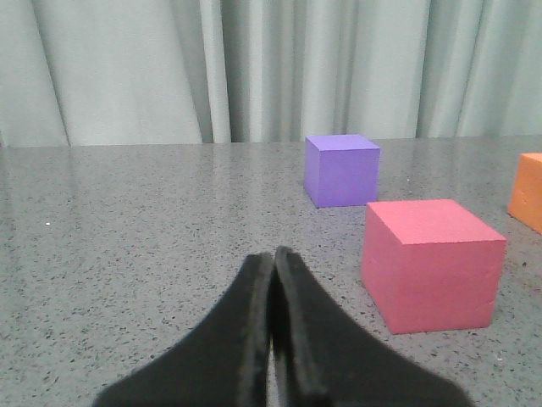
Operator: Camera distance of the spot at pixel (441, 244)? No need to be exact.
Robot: Around 23 centimetres.
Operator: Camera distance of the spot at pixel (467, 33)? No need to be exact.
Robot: Around 64 centimetres.
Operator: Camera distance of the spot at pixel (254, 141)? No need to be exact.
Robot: Around 66 centimetres.
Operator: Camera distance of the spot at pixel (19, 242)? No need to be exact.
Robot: Around 35 centimetres.
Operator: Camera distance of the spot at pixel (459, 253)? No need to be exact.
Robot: Around 23 centimetres.
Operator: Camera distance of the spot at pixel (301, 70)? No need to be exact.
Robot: Around 65 centimetres.
